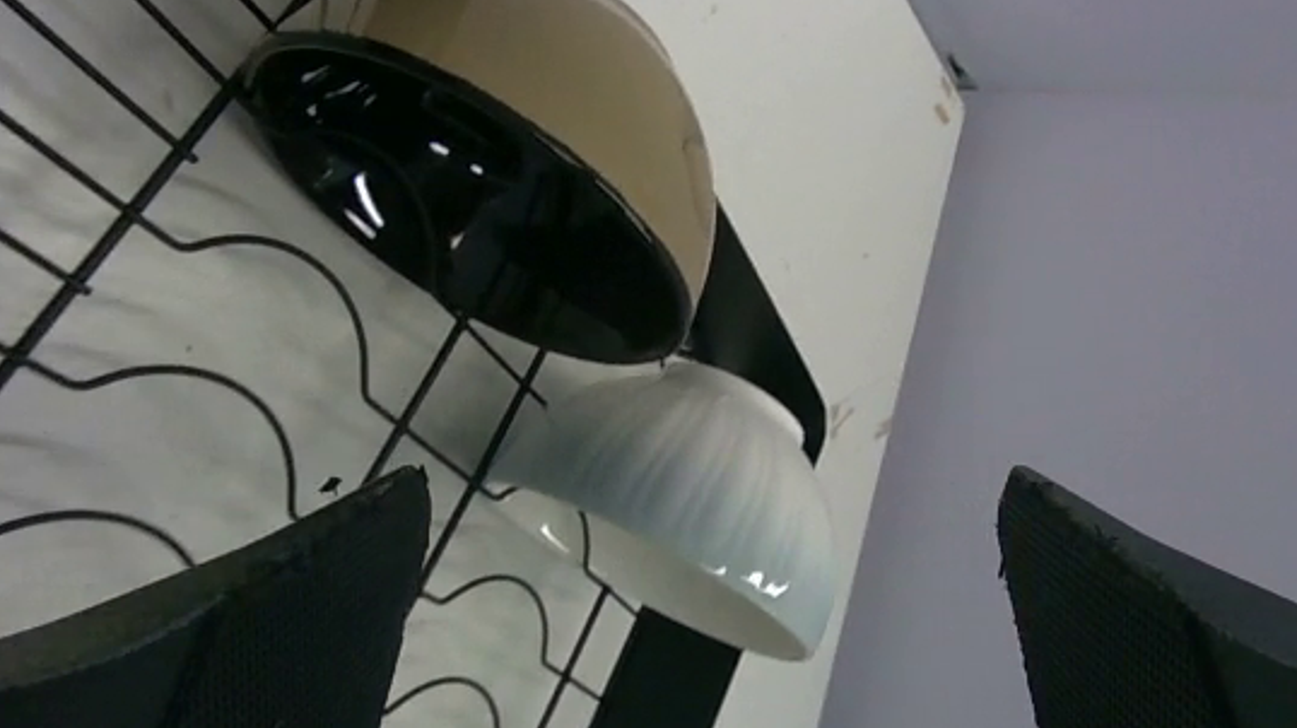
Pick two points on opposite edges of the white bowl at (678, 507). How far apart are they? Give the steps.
Real span ≈ 9.5 cm
Edges: (541, 419), (832, 558)
Span in pixels = √((832 - 541)² + (558 - 419)²) = 322 px
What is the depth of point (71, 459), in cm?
19.4
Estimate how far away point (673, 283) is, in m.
0.206
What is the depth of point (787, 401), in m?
0.394
